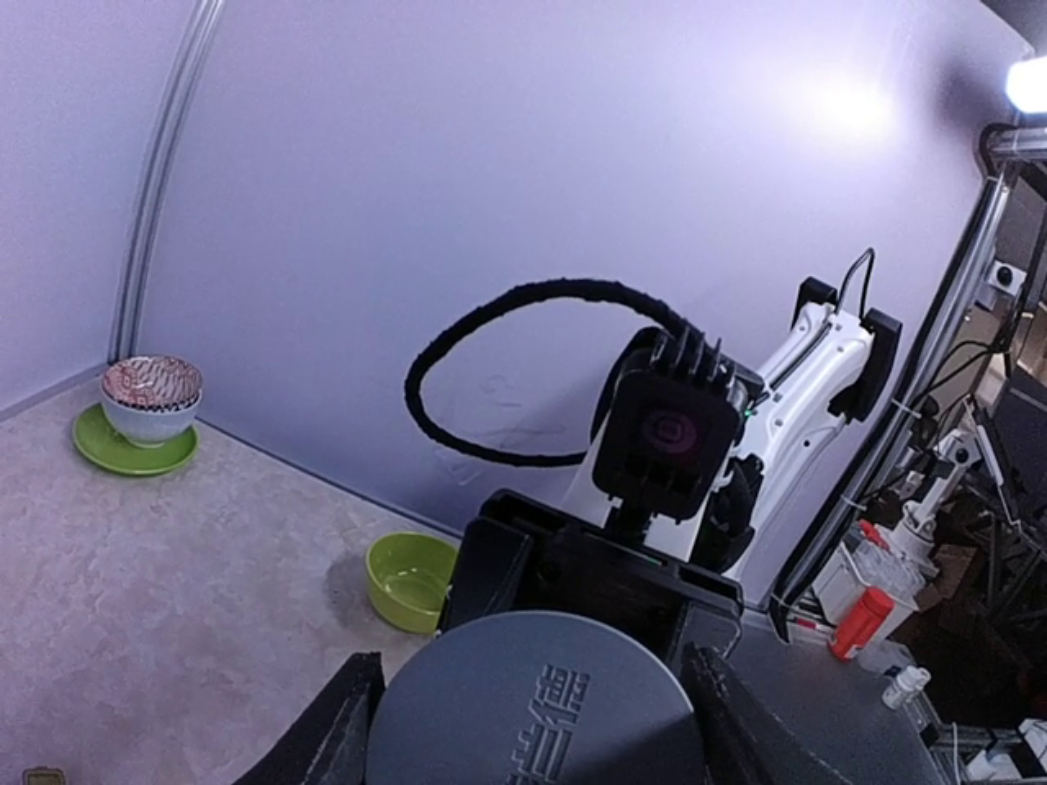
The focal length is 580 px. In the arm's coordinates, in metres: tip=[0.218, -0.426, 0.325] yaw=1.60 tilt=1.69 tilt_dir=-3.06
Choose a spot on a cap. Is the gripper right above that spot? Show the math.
Cap: at (540, 707)
Where the gripper would land: below the picture
Offset right in the picture ≈ -0.003 m
Offset up in the picture ≈ -0.016 m, ignoring height (the point only appears above the landing spot because of the viewpoint)
Picture right, in the arm's axes = (cos(yaw), sin(yaw)) = (cos(1.60), sin(1.60)) = (-0.029, 1.000)
Picture up, in the arm's axes = (-sin(yaw), cos(yaw)) = (-1.000, -0.029)
Move = offset right * picture right + offset up * picture up = -0.003 * (-0.029, 1.000) + (-0.016) * (-1.000, -0.029) = (0.016, -0.003) m
Goal = tip + move = (0.218, -0.426) + (0.016, -0.003) = (0.234, -0.429) m
Length of the move = sqrt(0.016^2 + (-0.003)^2) = 0.016 m
Lined up (within 0.02 m)? 0.016 < 0.02, so yes
